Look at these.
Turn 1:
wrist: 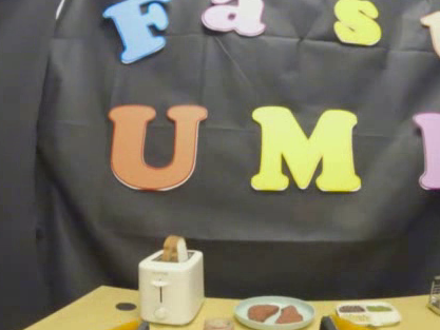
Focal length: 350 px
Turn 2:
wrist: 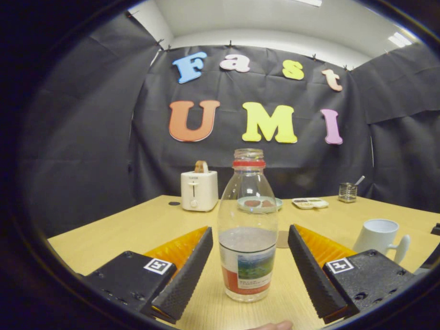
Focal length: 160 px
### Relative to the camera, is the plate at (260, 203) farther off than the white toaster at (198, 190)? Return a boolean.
False

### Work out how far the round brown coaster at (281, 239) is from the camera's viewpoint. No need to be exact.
The depth is 12 in.

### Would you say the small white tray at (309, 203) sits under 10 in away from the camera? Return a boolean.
False

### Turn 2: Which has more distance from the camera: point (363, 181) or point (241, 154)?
It would be point (363, 181).

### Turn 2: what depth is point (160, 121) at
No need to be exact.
It's about 36 in away.

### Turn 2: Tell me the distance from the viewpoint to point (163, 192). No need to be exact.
I'd say 35 in.

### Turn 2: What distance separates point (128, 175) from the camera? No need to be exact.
Looks like 34 in.

